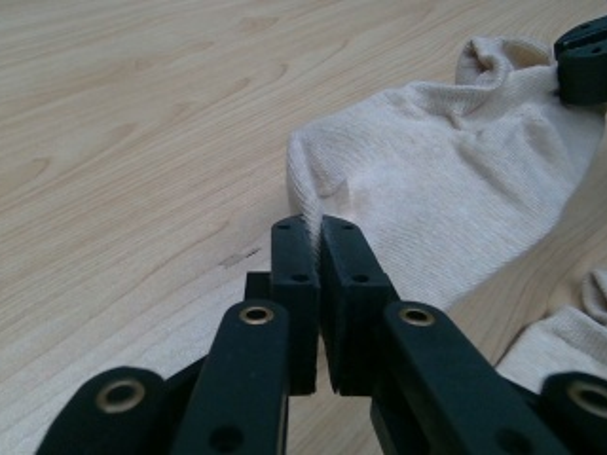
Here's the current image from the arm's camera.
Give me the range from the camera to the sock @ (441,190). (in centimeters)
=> Approx. 13.6 centimeters.
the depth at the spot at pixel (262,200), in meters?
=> Approx. 0.200 meters.
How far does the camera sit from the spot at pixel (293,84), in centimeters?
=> Approx. 27.3 centimeters.
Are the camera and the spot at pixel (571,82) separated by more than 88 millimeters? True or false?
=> True.
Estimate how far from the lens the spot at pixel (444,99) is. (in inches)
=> Approx. 6.6 inches.
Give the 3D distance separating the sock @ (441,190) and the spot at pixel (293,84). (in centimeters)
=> Approx. 16.8 centimeters.
